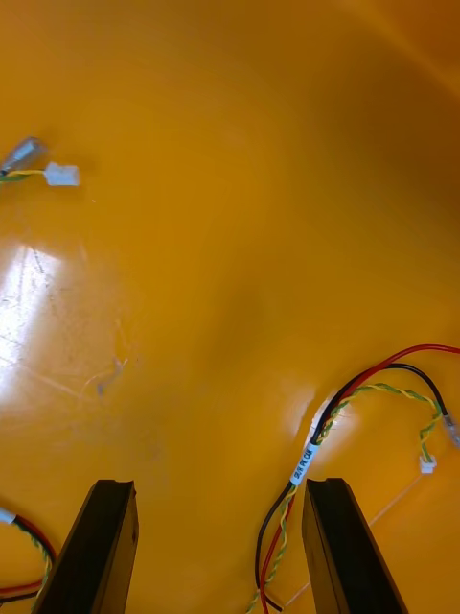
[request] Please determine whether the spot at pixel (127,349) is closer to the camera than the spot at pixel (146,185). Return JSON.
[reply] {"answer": false}
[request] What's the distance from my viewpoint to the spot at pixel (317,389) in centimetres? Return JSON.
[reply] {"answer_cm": 14.9}
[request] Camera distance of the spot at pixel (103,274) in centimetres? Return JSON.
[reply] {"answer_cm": 12.9}
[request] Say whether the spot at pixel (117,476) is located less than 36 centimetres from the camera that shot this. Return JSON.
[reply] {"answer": true}
